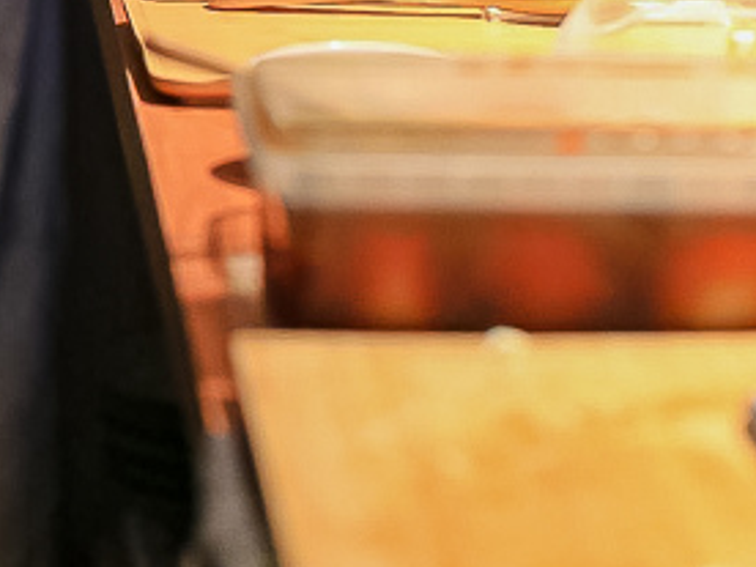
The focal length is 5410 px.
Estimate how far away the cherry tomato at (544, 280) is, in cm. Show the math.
Edges: (476, 273), (611, 273)
Real size ≈ 4.2 cm
Apparent size = 611 - 476 = 135 px
Depth = focal length * real size / apparent size = 5410 * 4.2 / 135 = 168.3 cm
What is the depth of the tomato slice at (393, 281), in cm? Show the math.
Edges: (394, 222), (394, 329)
Real size ≈ 3.3 cm
Apparent size = 329 - 222 = 107 px
Depth = focal length * real size / apparent size = 5410 * 3.3 / 107 = 166.9 cm
